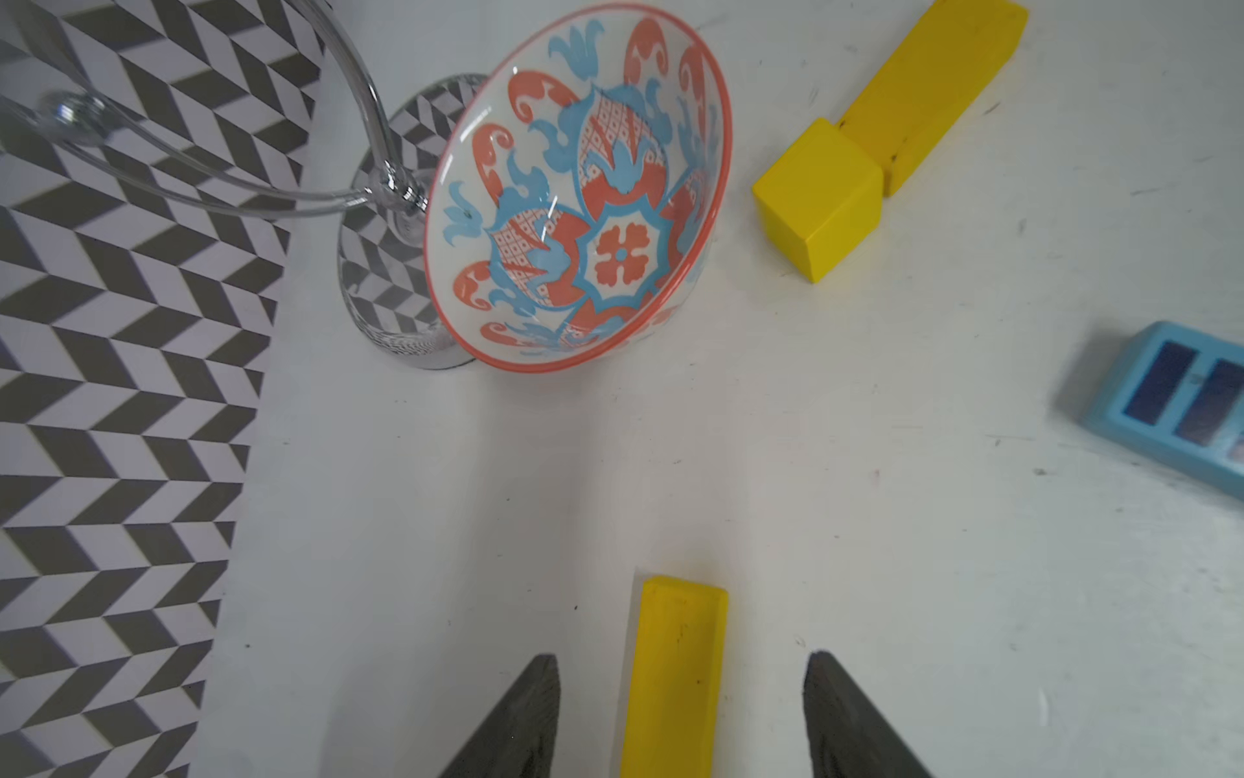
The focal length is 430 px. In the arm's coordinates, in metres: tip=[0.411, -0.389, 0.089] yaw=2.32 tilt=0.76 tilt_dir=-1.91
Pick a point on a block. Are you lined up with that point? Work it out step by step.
Block: at (818, 192)
Going straight down, the gripper lands at: (731, 600)
Gap right in the picture: about 0.039 m
Gap up in the picture: about 0.127 m
Picture right, in the arm's axes = (cos(yaw), sin(yaw)) = (cos(2.32), sin(2.32)) = (-0.681, 0.732)
Picture up, in the arm's axes = (-sin(yaw), cos(yaw)) = (-0.732, -0.681)
Move = gap right * picture right + gap up * picture up = 0.039 * (-0.681, 0.732) + 0.127 * (-0.732, -0.681) = (-0.120, -0.058) m
Goal = tip + move = (0.411, -0.389) + (-0.120, -0.058) = (0.291, -0.447) m
Length of the move = sqrt((-0.120)^2 + (-0.058)^2) = 0.133 m
Lined up (within 0.02 m)? 0.133 >= 0.02, so no
